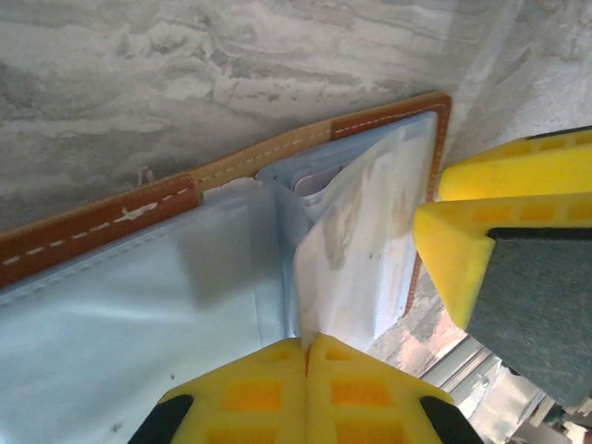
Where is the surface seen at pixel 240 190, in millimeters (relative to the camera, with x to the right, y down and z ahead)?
(-14, -8, 88)

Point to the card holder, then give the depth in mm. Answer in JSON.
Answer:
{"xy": [112, 227], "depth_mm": 74}

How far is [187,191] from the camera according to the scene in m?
0.081

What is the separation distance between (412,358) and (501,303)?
0.138m

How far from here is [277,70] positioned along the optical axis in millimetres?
87

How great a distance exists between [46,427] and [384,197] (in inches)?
4.34

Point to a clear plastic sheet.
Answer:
(347, 251)

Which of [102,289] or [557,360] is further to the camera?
[557,360]

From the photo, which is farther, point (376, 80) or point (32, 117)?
point (376, 80)

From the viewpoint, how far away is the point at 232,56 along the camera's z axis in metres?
0.079

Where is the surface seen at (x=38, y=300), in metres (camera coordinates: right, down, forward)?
(-0.050, 0.015, 0.069)

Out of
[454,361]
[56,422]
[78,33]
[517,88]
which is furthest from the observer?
[454,361]

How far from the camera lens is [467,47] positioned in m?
0.125

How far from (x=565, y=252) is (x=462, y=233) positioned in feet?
0.081

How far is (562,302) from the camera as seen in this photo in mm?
89

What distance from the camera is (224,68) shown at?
79mm

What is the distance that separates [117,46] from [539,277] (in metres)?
0.107

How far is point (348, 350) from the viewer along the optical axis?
3.20 inches

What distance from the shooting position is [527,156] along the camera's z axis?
5.13 inches
